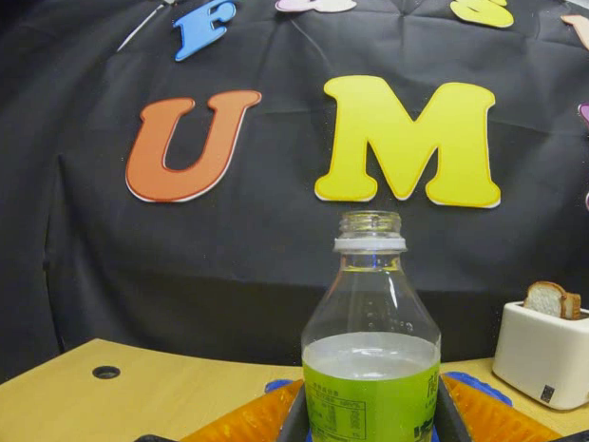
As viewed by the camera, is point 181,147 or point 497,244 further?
point 181,147

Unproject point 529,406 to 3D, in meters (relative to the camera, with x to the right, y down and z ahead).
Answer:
(0.309, 0.287, 0.246)

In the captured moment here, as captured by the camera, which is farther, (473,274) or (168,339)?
(168,339)

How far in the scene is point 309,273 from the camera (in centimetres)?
45.5

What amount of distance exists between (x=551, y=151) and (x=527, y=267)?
26.5 cm

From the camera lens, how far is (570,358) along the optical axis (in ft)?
0.706

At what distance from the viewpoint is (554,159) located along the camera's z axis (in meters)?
0.405

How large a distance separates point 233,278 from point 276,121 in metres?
0.312

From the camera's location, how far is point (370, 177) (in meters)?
0.461

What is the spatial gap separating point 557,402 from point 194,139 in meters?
0.762

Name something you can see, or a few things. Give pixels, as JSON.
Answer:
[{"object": "water bottle", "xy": [370, 386]}]

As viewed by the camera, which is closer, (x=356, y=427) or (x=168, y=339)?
(x=356, y=427)

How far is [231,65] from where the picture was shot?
0.580 m

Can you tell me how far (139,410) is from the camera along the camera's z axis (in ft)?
0.951

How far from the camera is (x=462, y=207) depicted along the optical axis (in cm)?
42.6

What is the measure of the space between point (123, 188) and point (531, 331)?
762 mm

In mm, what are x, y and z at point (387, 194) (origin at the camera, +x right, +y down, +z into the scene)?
(141, -49, 453)

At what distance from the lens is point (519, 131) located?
1.399 feet
